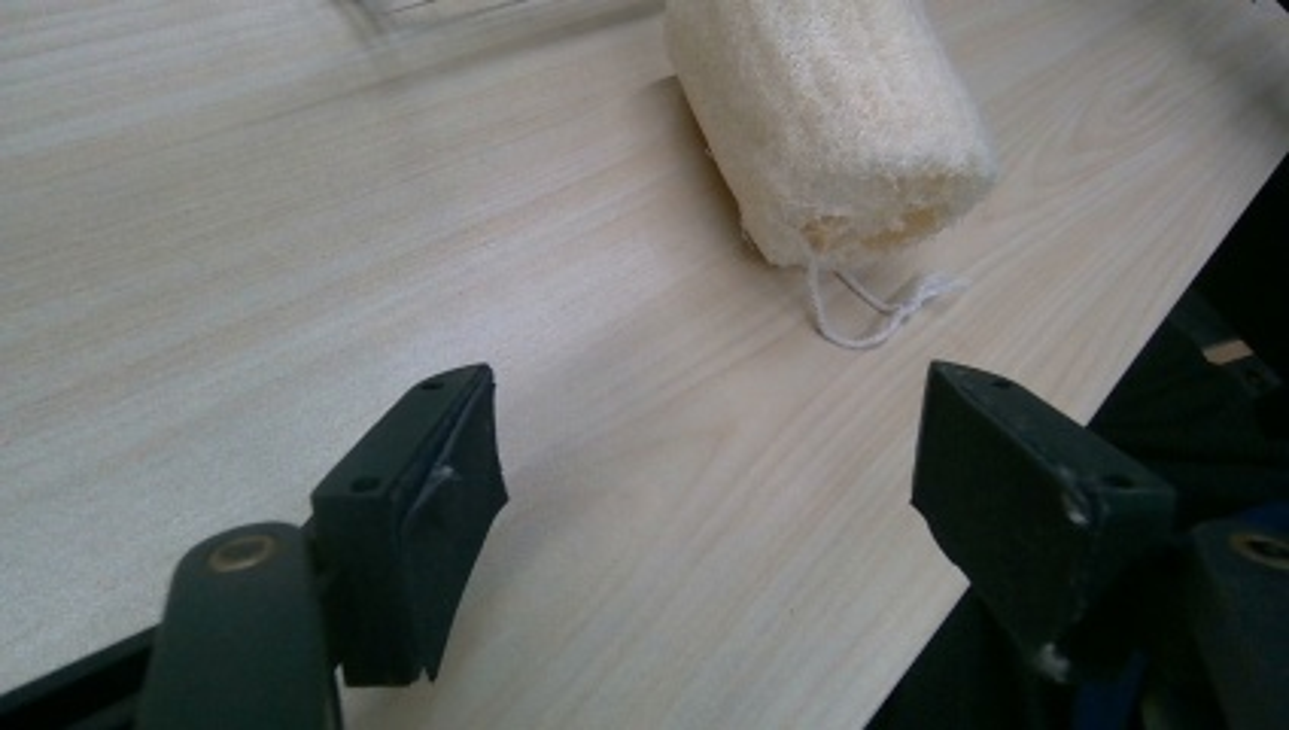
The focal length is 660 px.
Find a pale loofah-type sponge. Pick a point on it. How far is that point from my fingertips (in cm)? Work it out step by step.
Where the fingertips would meet: at (701, 409), depth ≈ 11.4 cm
Pale loofah-type sponge: at (834, 111), depth ≈ 14.4 cm
Forward = object depth − fingertip depth = 14.4 − 11.4 = 3.0 cm
Right of the fingertips ≈ 3.2 cm
Down from the fingertips ≈ -6.3 cm
Straight-line distance = √(forward² + right² + down²) = √(3.0² + 3.2² + (-6.3)²) = 7.7 cm
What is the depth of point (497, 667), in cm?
12.5
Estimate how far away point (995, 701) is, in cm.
22.5
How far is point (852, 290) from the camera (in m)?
0.198
